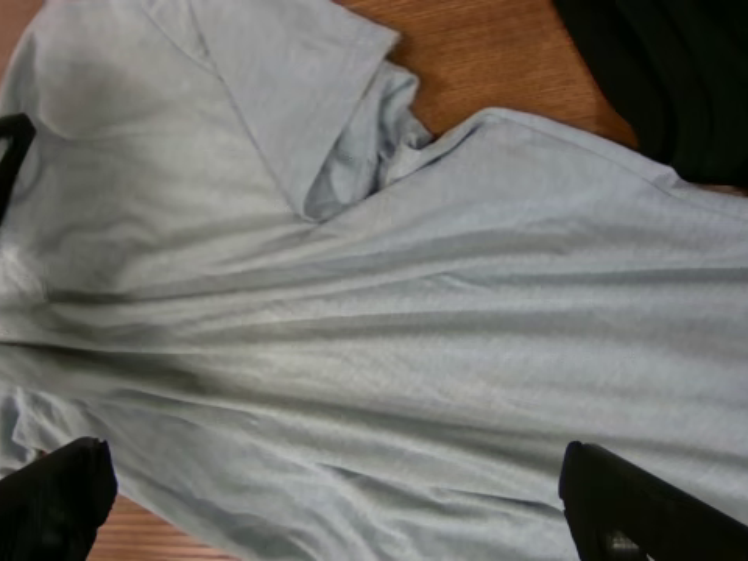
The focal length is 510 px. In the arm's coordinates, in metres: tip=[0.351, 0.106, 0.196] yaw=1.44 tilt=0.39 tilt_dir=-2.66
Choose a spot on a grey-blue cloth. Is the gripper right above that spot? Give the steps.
Grey-blue cloth: pixel (335, 304)
Spot straight below the gripper: (419, 300)
Gap right in the picture ≈ -0.050 m
Gap up in the picture ≈ -0.004 m
Picture right, in the arm's axes = (cos(yaw), sin(yaw)) = (cos(1.44), sin(1.44)) = (0.130, 0.991)
Picture up, in the arm's axes = (-sin(yaw), cos(yaw)) = (-0.991, 0.130)
Move = gap right × picture right + gap up × picture up = -0.050 × (0.130, 0.991) + (-0.004) × (-0.991, 0.130) = (-0.003, -0.050) m
Target = tip + move = (0.351, 0.106) + (-0.003, -0.050) = (0.348, 0.056) m
Length of the move = √((-0.003)² + (-0.050)²) = 0.050 m
Lined up (within 0.02 m)? 0.050 ≥ 0.02, so no
